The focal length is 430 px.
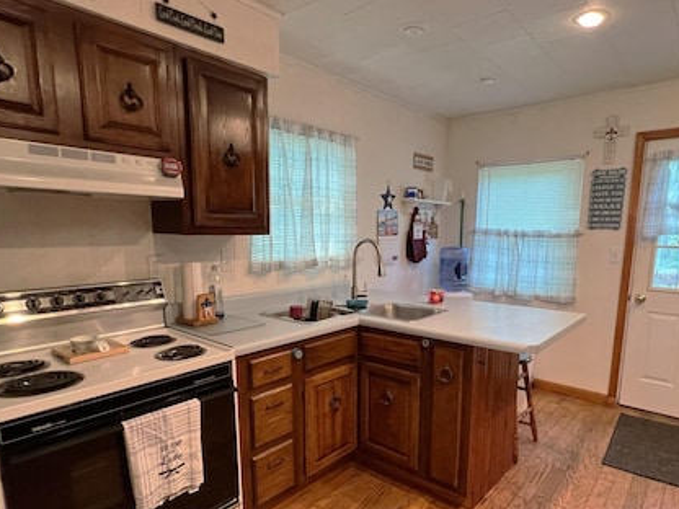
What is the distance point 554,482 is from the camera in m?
2.22

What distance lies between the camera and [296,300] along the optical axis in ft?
9.50

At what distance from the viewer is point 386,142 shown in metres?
3.57

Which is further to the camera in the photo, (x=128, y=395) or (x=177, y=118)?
(x=177, y=118)

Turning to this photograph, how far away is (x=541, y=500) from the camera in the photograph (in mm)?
2074

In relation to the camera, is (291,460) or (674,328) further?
(674,328)

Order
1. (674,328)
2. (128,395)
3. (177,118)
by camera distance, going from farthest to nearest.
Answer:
(674,328)
(177,118)
(128,395)

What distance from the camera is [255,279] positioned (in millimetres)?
2696

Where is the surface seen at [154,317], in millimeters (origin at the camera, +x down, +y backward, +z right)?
(322, -2165, -898)

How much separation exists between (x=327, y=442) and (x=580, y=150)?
2.89 metres

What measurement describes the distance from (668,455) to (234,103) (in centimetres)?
323

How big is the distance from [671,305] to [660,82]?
5.16 ft

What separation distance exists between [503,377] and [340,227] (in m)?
1.58

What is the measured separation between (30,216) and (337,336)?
1432 mm

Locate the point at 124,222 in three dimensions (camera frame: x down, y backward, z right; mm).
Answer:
(-133, -2144, -1001)

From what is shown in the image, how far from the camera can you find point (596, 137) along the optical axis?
3.27 m

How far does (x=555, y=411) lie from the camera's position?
3117 mm

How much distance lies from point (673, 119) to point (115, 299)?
143 inches

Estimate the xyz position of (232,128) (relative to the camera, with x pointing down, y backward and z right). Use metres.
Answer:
(-0.60, -2.22, -0.51)

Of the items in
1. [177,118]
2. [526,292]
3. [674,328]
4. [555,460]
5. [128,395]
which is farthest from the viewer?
[526,292]

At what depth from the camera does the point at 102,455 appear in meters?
1.41

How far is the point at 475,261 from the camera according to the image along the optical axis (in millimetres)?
3988

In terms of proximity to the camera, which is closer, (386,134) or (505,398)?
(505,398)
